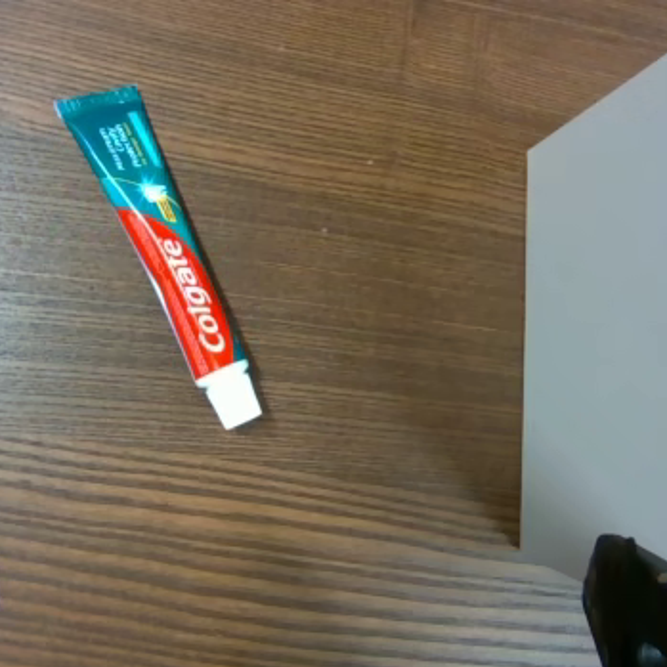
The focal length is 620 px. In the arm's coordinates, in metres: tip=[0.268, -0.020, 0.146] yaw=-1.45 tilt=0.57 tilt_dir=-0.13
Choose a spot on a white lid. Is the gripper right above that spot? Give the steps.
White lid: pixel (228, 390)
Going straight down, the gripper lands at: (224, 464)
Gap right in the picture ~ 0.000 m
Gap up in the picture ~ 0.029 m
Picture right, in the arm's axes = (cos(yaw), sin(yaw)) = (cos(-1.45), sin(-1.45)) = (0.121, -0.993)
Picture up, in the arm's axes = (-sin(yaw), cos(yaw)) = (0.993, 0.121)
Move = gap right * picture right + gap up * picture up = 0.000 * (0.121, -0.993) + 0.029 * (0.993, 0.121) = (0.029, 0.004) m
Goal = tip + move = (0.268, -0.020) + (0.029, 0.004) = (0.297, -0.016) m
Distance to move = sqrt(0.029**2 + 0.004**2) = 0.029 m
Lined up (within 0.02 m)? 0.029 >= 0.02, so no
